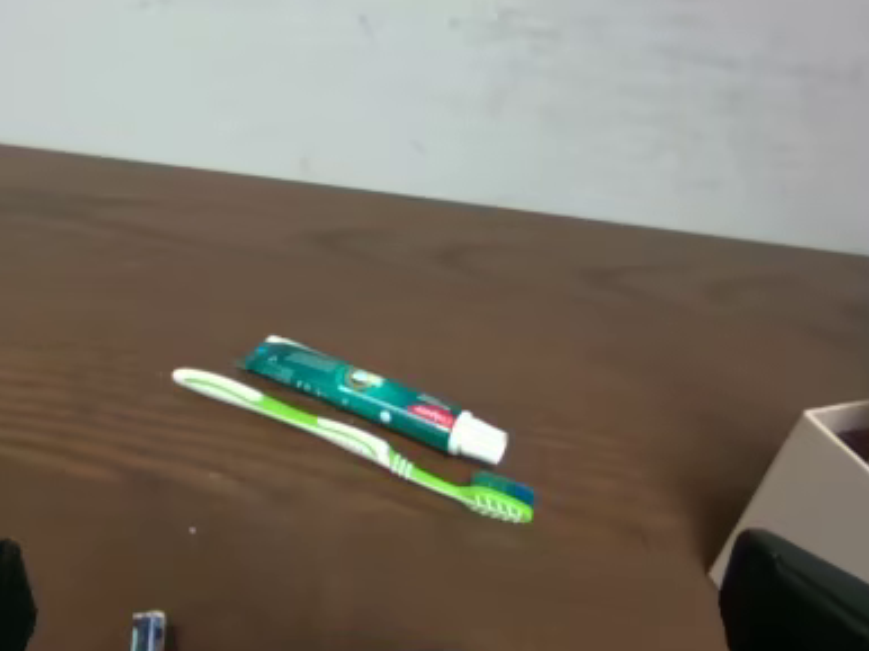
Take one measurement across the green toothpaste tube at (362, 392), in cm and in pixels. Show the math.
Physical size ≈ 13.9 cm
Opposite edges: (257, 349), (502, 451)
Size in pixels = √((502 - 257)² + (451 - 349)²) = 265 px
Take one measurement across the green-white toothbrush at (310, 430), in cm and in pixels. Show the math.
Physical size ≈ 18.3 cm
Opposite edges: (175, 381), (531, 510)
Size in pixels = √((531 - 175)² + (510 - 381)²) = 379 px
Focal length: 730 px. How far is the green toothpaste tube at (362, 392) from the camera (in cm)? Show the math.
Distance from the camera = focal length × physical size / size in pixels = 730 × 13.9 / 265 = 38.3 cm
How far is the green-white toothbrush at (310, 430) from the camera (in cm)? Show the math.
Distance from the camera = focal length × physical size / size in pixels = 730 × 18.3 / 379 = 35.2 cm
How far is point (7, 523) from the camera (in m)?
0.29
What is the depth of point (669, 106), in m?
0.56
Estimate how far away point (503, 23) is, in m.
0.54
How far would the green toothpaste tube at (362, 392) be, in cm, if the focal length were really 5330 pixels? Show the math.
Distance from the camera = focal length × physical size / size in pixels = 5330 × 13.9 / 265 = 279.6 cm
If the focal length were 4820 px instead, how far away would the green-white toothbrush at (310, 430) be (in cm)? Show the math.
Distance from the camera = focal length × physical size / size in pixels = 4820 × 18.3 / 379 = 232.7 cm
